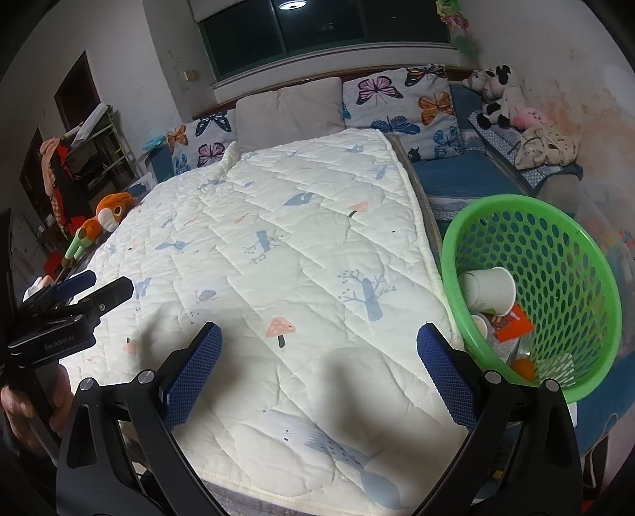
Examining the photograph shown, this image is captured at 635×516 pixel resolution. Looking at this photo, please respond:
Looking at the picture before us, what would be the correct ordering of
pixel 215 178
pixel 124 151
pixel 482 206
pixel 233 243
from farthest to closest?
pixel 124 151, pixel 215 178, pixel 233 243, pixel 482 206

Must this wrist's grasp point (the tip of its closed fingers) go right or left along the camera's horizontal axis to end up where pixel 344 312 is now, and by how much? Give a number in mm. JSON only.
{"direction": "right", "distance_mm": 21}

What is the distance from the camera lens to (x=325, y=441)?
5.33 inches

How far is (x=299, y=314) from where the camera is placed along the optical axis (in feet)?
0.72

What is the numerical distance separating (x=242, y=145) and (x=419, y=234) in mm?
1200

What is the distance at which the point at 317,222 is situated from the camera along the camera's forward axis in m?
0.31

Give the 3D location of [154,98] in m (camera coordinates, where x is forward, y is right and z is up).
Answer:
(1.177, -1.176, 1.128)

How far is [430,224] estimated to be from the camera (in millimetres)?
278

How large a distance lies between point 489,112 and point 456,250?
45.18 inches

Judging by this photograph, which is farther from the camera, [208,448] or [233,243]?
[233,243]

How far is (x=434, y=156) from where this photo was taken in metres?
1.00

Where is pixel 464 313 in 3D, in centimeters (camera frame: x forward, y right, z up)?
(17.1, 11.9, -4.7)

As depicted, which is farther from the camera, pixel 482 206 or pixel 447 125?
pixel 447 125

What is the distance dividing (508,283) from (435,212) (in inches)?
20.14

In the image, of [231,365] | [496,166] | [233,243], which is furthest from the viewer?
[496,166]

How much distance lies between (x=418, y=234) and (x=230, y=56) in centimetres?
230.8

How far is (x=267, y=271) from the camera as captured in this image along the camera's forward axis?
0.27 m

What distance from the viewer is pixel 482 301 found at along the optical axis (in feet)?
0.87

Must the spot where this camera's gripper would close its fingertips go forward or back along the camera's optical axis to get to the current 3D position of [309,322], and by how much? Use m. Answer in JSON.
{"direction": "forward", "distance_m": 0.081}

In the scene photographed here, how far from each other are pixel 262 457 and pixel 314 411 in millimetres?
56

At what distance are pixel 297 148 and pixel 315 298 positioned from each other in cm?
43.7

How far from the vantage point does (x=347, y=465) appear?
119 millimetres

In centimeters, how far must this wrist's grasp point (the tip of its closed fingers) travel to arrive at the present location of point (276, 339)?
9.2

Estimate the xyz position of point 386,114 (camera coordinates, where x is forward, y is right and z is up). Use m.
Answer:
(0.958, 0.307, 0.645)

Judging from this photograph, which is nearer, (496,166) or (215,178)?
(215,178)

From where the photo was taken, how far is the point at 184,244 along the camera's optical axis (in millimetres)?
357

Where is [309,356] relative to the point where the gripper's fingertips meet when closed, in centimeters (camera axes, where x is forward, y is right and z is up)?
(5.8, -0.9, -4.5)
